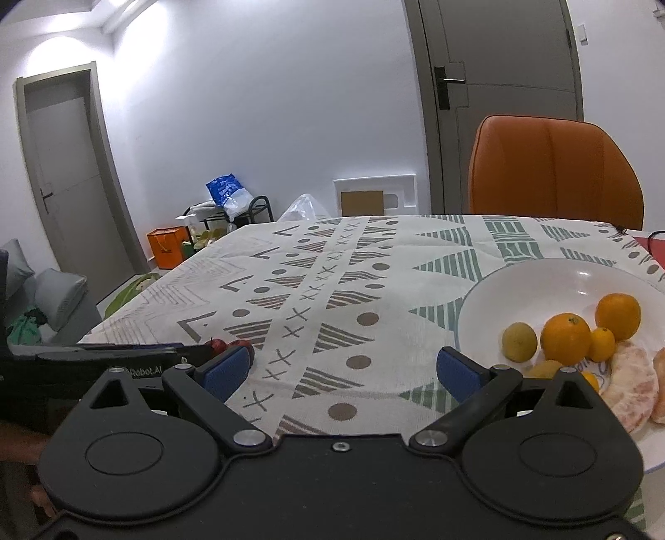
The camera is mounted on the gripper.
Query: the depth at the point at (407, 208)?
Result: 5.4 ft
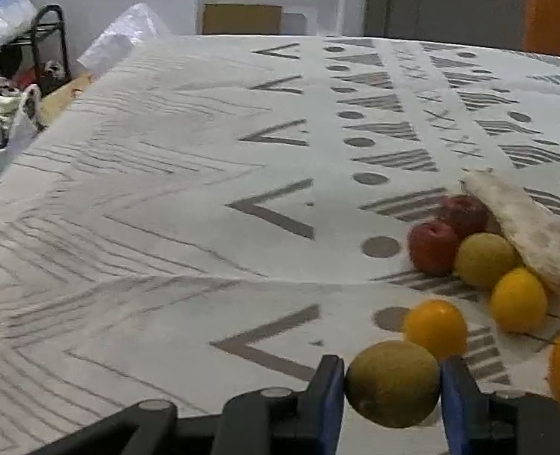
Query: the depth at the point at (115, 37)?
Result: 5.0 ft
